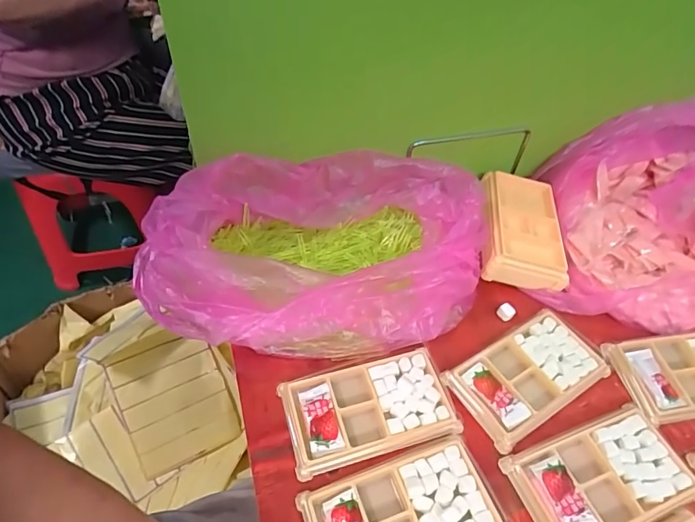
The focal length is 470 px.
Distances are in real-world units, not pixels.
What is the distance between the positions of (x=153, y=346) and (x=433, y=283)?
0.612 meters

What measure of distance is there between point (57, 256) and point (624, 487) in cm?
131.5

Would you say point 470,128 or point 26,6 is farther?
point 26,6

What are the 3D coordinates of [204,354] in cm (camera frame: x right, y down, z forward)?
(-26.1, 17.2, 85.5)

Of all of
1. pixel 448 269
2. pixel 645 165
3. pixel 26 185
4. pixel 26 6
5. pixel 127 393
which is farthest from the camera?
pixel 26 185

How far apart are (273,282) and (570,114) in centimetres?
41.1

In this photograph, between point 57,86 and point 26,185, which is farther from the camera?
point 26,185

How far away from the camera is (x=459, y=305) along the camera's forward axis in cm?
46.6

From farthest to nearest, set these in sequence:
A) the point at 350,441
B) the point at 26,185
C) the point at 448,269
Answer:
the point at 26,185 > the point at 448,269 > the point at 350,441

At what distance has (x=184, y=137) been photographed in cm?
100.6

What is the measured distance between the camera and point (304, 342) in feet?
1.388

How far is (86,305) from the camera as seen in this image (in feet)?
3.048

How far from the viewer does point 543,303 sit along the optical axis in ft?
1.558

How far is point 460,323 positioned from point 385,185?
16.2 centimetres

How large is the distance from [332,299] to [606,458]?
0.838ft

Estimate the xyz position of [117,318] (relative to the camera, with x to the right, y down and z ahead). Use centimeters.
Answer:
(-46.1, 11.5, 93.9)

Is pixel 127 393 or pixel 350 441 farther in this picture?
pixel 127 393

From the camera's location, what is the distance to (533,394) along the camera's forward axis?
41.5 centimetres

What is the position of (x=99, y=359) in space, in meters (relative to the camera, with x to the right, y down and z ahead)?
(-0.404, 0.160, 0.762)

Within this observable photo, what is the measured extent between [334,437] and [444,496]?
9.3cm

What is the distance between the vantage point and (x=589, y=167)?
1.746ft

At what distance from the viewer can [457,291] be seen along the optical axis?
16.99 inches

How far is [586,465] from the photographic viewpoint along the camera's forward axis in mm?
377
